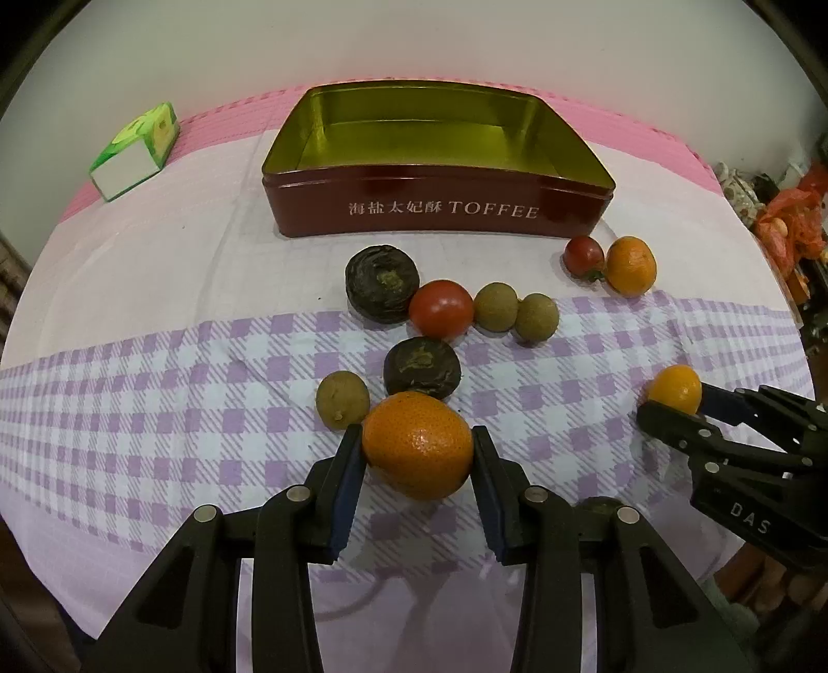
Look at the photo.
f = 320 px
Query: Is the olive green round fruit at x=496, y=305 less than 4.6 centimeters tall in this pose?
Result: yes
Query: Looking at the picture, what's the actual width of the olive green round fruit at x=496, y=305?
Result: 2 centimeters
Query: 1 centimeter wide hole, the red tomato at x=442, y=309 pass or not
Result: no
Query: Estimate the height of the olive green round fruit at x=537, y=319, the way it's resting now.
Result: 2 centimeters
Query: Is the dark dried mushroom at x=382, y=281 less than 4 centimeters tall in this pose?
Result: yes
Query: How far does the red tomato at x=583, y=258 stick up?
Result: 2 centimeters
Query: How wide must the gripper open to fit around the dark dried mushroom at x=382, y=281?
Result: 4 centimeters
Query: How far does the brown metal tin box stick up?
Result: 5 centimeters
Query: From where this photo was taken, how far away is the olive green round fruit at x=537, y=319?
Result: 15 centimeters
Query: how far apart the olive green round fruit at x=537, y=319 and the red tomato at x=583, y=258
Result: 7 centimeters
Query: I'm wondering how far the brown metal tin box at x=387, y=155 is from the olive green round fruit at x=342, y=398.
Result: 21 centimeters
